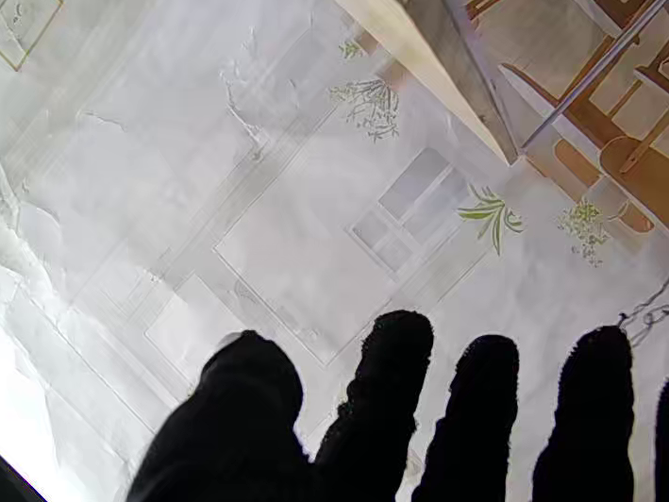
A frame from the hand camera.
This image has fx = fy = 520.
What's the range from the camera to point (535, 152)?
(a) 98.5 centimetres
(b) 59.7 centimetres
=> (b) 59.7 centimetres
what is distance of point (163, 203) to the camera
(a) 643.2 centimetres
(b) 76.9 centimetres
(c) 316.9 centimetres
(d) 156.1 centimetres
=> (b) 76.9 centimetres
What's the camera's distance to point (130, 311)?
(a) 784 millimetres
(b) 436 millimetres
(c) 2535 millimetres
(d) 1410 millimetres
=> (a) 784 millimetres
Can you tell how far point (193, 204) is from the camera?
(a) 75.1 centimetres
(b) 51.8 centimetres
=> (a) 75.1 centimetres
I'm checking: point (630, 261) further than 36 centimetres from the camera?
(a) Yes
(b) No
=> (a) Yes
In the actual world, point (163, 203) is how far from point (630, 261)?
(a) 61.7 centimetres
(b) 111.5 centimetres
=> (a) 61.7 centimetres
